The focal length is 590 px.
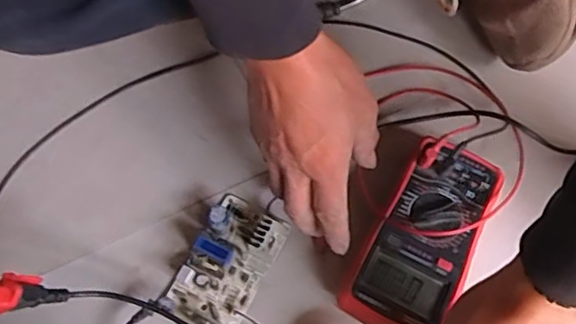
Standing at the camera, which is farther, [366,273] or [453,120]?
[453,120]

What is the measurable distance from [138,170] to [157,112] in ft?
0.205

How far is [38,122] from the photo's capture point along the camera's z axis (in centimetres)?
58.4

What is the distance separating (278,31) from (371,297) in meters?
0.235

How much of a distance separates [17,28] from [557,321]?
1.180 feet

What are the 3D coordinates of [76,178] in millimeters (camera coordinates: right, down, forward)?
(-206, 17, 581)

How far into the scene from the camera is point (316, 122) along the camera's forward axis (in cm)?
39.8

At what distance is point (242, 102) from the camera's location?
1.991ft

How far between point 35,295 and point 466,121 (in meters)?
0.403

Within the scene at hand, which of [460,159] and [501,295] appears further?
[460,159]

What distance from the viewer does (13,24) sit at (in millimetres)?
347

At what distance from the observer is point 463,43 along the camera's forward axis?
0.640 m

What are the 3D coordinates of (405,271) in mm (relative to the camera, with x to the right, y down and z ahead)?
(99, 92, 496)

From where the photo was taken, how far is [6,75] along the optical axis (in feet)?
1.930

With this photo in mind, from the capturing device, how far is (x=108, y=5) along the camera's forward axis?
0.367 metres

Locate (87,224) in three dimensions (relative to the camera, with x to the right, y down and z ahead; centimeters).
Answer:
(-18.9, 5.9, 56.2)

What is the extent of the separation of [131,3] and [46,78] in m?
0.252

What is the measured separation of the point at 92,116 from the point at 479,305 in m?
0.413

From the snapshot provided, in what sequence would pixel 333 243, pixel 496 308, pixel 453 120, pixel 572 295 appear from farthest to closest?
pixel 453 120 > pixel 333 243 > pixel 496 308 > pixel 572 295

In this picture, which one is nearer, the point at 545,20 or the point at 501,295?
the point at 501,295

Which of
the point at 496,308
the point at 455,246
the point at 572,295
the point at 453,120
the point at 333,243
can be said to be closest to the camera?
the point at 572,295

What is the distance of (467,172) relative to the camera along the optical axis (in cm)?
53.8

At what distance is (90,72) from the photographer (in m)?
0.602
